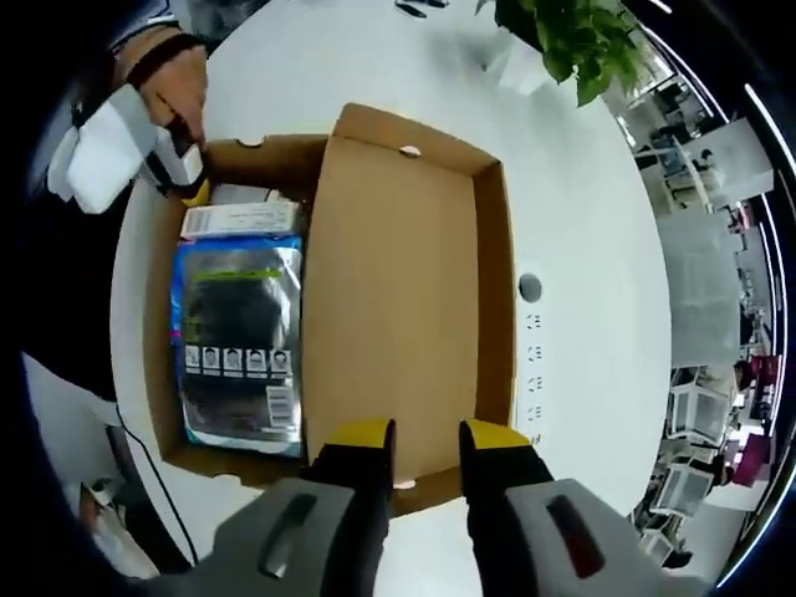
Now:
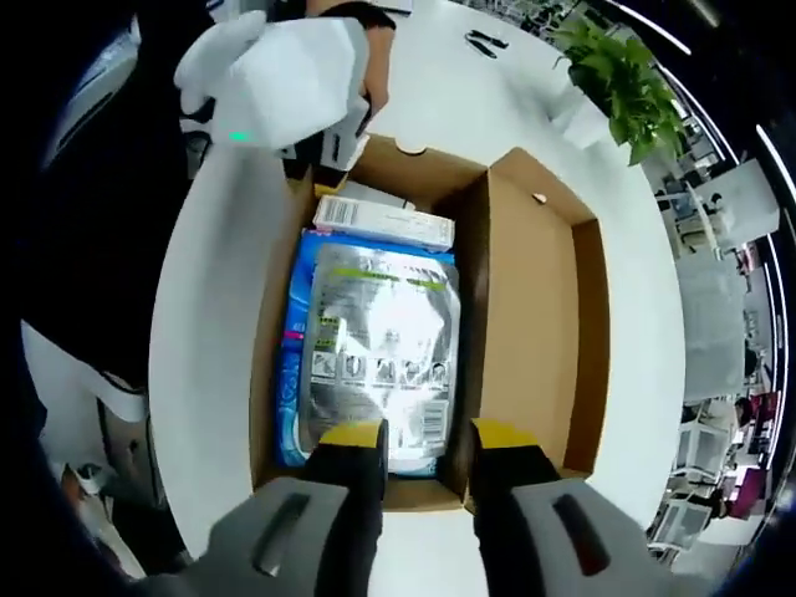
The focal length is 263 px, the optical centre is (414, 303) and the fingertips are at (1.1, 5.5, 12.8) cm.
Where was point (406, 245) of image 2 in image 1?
[254, 238]
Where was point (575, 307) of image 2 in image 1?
[474, 269]
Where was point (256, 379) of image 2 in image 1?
[150, 372]
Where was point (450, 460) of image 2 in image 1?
[305, 443]
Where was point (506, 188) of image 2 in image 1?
[357, 151]
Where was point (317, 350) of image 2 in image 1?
[186, 344]
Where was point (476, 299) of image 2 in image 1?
[305, 280]
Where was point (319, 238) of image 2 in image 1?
[187, 247]
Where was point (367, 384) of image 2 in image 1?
[221, 372]
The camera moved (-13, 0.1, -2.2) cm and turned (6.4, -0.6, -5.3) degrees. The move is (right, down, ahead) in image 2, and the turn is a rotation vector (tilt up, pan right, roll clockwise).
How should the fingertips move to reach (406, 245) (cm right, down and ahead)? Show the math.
Match in image 1: (254, 238)
Lens distortion: too large to triangulate
Estimated depth ≈ 22.5 cm
Right of the camera ≈ -0.8 cm
Down from the camera ≈ -5.1 cm
Offset = (right, down, depth) - fingertips = (-0.8, -5.1, 22.5) - (1.1, 5.5, 12.8) = (-1.9, -10.6, 9.7) cm
Is that point where the fingertips would close? no
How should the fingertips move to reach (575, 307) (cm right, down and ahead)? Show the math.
Match in image 1: (474, 269)
Lens distortion: too large to triangulate
Estimated depth ≈ 26.2 cm
Right of the camera ≈ 18.4 cm
Down from the camera ≈ 0.5 cm
Offset = (right, down, depth) - fingertips = (18.4, 0.5, 26.2) - (1.1, 5.5, 12.8) = (17.3, -5.0, 13.4) cm
Is that point where the fingertips would close? no
